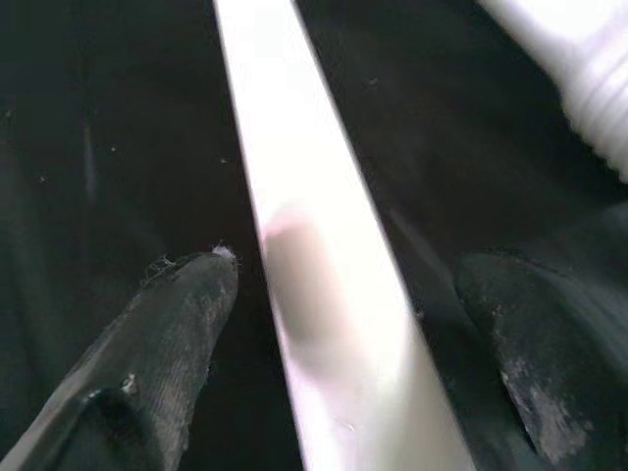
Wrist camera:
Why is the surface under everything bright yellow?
The surface isn't yellow; it is black or very dark.
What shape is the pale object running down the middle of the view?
It is a long, straight, narrow strip or bar.
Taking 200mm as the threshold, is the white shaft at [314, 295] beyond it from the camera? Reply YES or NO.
NO
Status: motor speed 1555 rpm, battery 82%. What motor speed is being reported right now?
The reported motor speed is 1555 rpm.
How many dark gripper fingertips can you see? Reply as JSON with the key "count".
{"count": 2}
